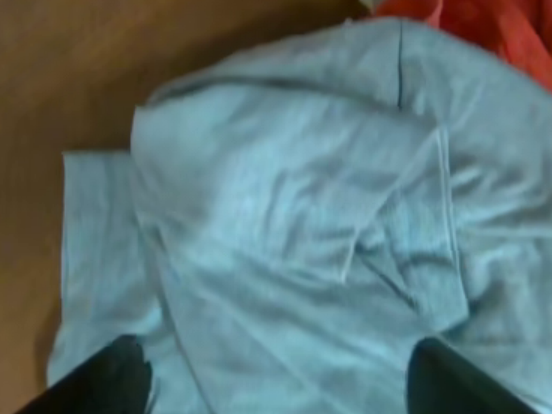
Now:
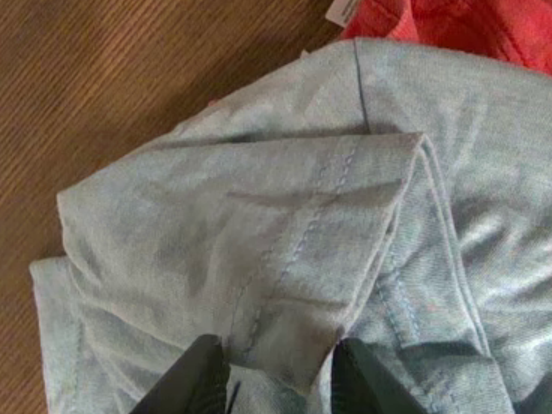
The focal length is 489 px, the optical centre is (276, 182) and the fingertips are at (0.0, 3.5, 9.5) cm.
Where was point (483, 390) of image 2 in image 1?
[448, 289]
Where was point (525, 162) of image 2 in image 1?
[501, 134]
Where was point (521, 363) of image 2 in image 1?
[476, 272]
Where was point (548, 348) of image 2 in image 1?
[495, 263]
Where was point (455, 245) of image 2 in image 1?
[447, 180]
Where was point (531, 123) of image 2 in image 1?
[511, 106]
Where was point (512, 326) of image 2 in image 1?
[476, 244]
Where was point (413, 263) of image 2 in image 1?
[415, 186]
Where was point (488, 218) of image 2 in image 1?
[472, 168]
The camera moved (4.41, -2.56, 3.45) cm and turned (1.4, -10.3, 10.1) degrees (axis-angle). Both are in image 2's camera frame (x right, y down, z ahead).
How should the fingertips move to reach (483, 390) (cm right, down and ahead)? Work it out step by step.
In image 1: (448, 289)
Lens distortion: small
Corrected for the turn = (448, 289) rotated by (-1.4, 10.3, -10.1) degrees = (575, 269)
Parallax in y = 269 - 390 = -121 px
Pixels from centre = 269 - 182 = 87 px
Depth = (focal length * move down - pixels from centre * move ahead) / parallax = (489 * (-2.56) - 87 * 3.45) / (-121) = (-1251.84 - 300.15) / (-121) = -1551.99 / (-121) = 12.8 cm
Right of the camera = (x - centre x) * depth / focal length = (483 - 276) * 12.8 / 489 = 5.4 cm
Down from the camera = (y - centre y) * depth / focal length = (390 - 182) * 12.8 / 489 = 5.4 cm
Offset = (right, down, depth) - fingertips = (5.4, 5.4, 12.8) - (0.0, 3.5, 9.5) = (5.4, 1.9, 3.3) cm
Would closing now pinch that exact spot? no
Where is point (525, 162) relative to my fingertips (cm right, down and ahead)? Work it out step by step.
In image 1: (501, 134)
Lens distortion: small
Corrected for the turn = (501, 134) rotated by (-1.4, 10.3, -10.1) degrees = (604, 91)
Parallax in x = 604 - 525 = 79 px
Pixels from centre = 604 - 276 = 328 px
Depth = (focal length * move right - pixels from centre * move ahead) / parallax = (489 * 4.41 - 328 * 3.45) / 79 = (2156.49 - 1131.6) / 79 = 1024.89 / 79 = 13.0 cm
Right of the camera = (x - centre x) * depth / focal length = (525 - 276) * 13.0 / 489 = 6.6 cm
Down from the camera = (y - centre y) * depth / focal length = (162 - 182) * 13.0 / 489 = -0.5 cm
Offset = (right, down, depth) - fingertips = (6.6, -0.5, 13.0) - (0.0, 3.5, 9.5) = (6.6, -4.0, 3.5) cm
Would closing now pinch that exact spot? no
